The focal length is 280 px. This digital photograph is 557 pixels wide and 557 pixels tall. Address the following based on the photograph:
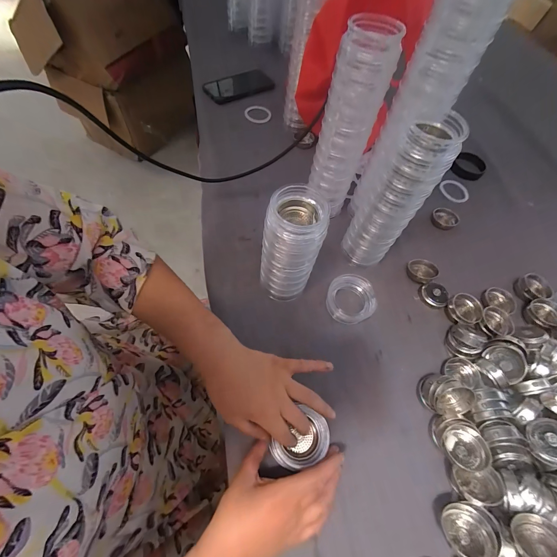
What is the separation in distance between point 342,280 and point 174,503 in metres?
0.379

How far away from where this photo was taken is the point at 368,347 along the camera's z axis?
38.5 cm

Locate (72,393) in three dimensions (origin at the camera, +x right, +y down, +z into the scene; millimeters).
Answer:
(-177, 99, 240)

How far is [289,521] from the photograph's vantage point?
25.7cm

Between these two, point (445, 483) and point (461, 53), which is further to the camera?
point (445, 483)

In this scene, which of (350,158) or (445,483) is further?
(350,158)

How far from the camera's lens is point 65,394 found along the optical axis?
0.768 ft

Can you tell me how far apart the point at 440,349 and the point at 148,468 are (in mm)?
425

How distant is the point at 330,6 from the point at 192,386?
62.9 cm

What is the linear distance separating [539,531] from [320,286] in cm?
33.3

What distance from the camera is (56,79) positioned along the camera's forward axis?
130.1cm

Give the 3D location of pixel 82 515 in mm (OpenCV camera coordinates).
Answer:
(-156, 190, 222)

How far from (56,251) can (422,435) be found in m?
0.441

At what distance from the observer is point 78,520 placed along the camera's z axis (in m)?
0.218

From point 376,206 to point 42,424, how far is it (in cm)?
38.8

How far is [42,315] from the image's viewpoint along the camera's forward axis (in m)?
0.235

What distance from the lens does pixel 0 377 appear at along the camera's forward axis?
190 mm

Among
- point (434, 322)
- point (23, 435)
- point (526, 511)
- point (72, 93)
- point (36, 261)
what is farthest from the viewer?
point (72, 93)

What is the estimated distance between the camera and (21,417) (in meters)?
0.207

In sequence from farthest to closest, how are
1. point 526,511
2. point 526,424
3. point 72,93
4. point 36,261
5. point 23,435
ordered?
point 72,93
point 526,424
point 526,511
point 36,261
point 23,435

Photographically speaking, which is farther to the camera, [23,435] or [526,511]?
[526,511]

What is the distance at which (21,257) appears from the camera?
0.765ft

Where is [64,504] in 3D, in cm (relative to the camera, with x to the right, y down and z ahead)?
(-15.8, 16.8, 20.6)
